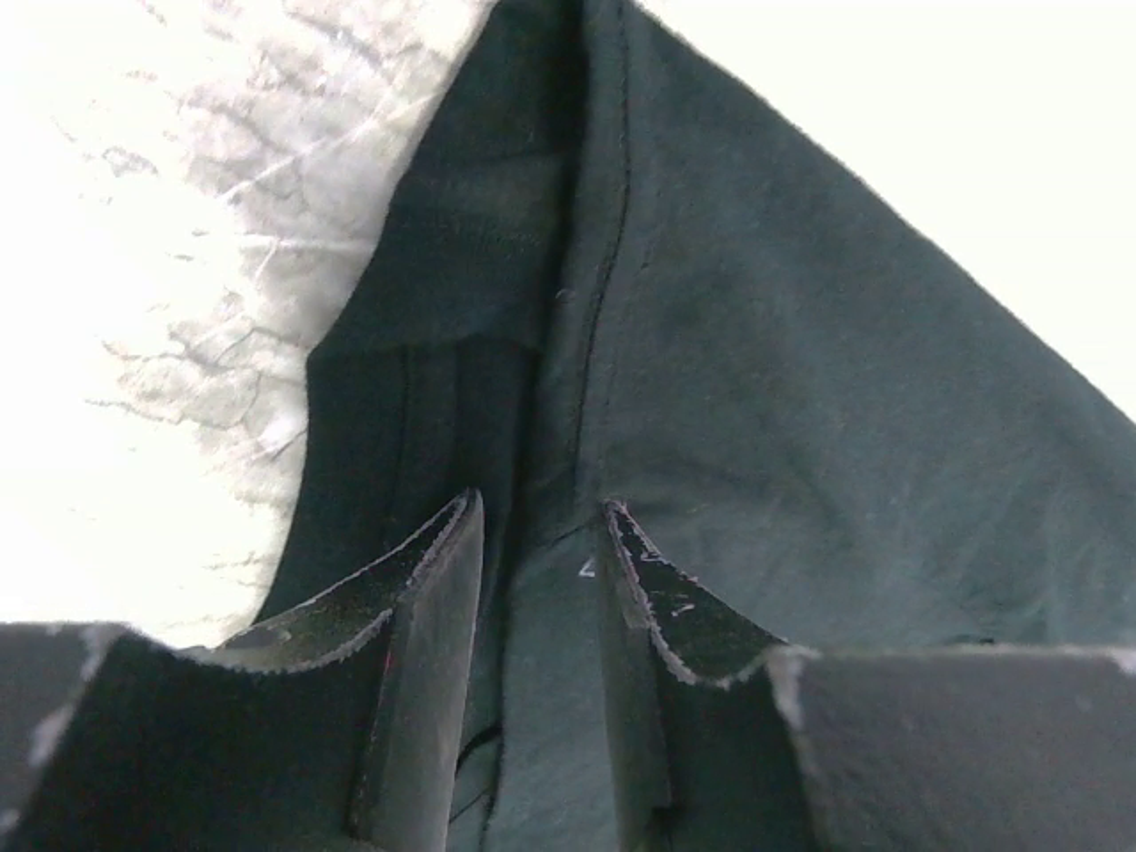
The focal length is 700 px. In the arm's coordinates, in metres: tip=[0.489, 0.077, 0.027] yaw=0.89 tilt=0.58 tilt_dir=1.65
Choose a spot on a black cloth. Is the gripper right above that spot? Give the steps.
Black cloth: at (632, 297)
Spot straight below the gripper: (528, 500)
Error right in the image: about 0.022 m
Error up in the image: about 0.045 m
Image right, in the arm's axes = (cos(yaw), sin(yaw)) = (cos(0.89), sin(0.89)) = (0.629, 0.777)
Image up, in the arm's axes = (-sin(yaw), cos(yaw)) = (-0.777, 0.629)
Move = error right * image right + error up * image up = 0.022 * (0.629, 0.777) + 0.045 * (-0.777, 0.629) = (-0.021, 0.045) m
Target = tip + move = (0.489, 0.077) + (-0.021, 0.045) = (0.468, 0.122) m
Distance to move = sqrt((-0.021)^2 + 0.045^2) = 0.050 m
Lined up (within 0.02 m)? 0.050 >= 0.02, so no
